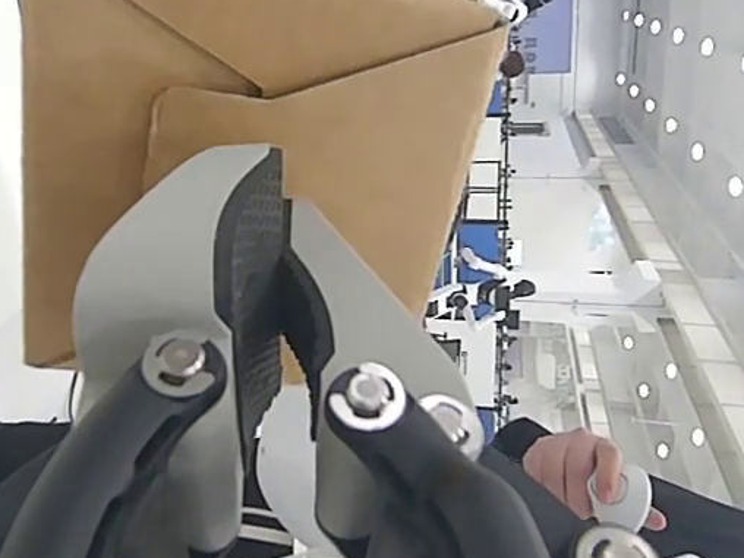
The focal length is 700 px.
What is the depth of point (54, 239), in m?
0.130
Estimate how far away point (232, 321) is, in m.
0.102
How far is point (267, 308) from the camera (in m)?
0.118
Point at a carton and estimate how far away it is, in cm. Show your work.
Location: (240, 30)
Endpoints: (23, 140), (475, 138)
Span in pixels = sqrt((475 - 23)^2 + (140 - 138)^2) = 452 px
Actual span: about 8.4 cm
Depth = focal length * actual span / span in pixels = 700 * 8.4 / 452 = 13.0 cm
